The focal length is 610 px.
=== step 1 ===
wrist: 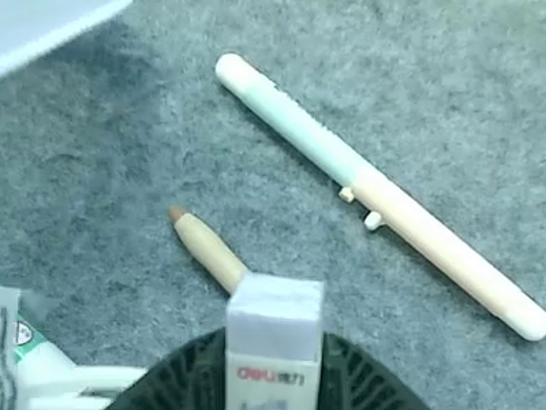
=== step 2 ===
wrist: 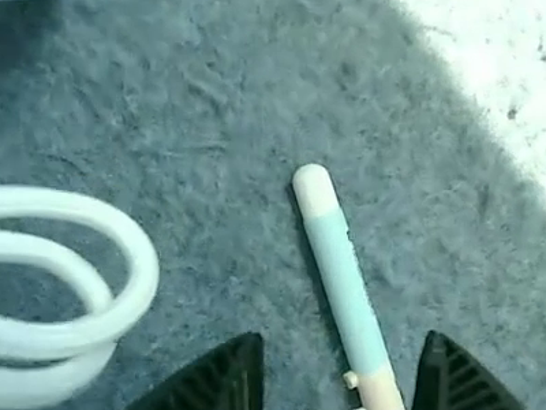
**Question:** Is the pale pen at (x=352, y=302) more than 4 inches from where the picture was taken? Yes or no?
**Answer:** Yes

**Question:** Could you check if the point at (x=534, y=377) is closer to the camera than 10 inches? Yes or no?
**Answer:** Yes

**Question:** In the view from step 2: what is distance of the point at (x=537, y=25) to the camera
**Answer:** 7.3 inches

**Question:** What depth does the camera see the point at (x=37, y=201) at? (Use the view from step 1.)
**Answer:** 8.9 inches

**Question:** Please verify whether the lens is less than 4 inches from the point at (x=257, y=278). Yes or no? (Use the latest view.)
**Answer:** No

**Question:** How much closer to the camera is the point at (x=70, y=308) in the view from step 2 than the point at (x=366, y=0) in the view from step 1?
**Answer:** 1.6 inches

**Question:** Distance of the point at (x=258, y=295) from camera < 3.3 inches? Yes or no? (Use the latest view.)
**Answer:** No

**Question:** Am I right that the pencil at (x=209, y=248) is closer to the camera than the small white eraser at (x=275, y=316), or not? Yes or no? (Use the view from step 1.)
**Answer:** No

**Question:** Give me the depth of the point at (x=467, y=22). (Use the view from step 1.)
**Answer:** 8.5 inches

